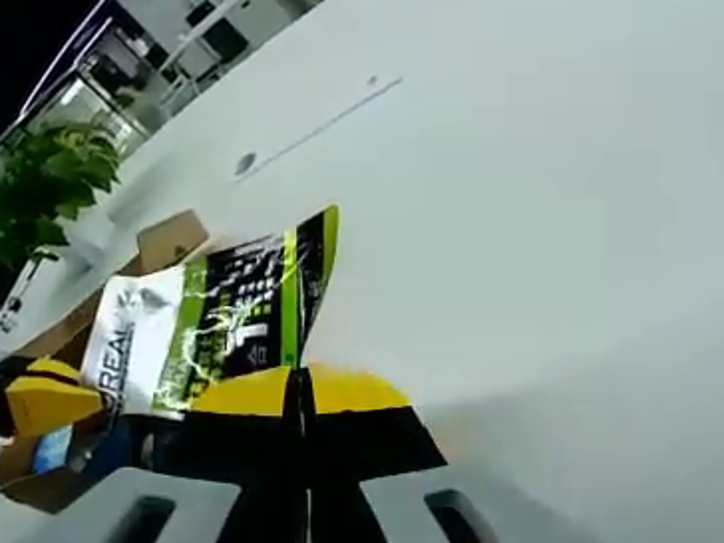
the pouch seen at <207, 321> camera depth	0.169 meters
lens-to-potted plant seen at <48, 181> distance	0.600 meters
camera-to-point at <613, 2> distance	0.286 meters
camera range to the point at <569, 434>	0.173 meters
camera range to the point at <597, 215>	0.221 meters
camera-to-point at <516, 104> distance	0.308 meters
lens-to-point at <285, 118> distance	0.564 meters
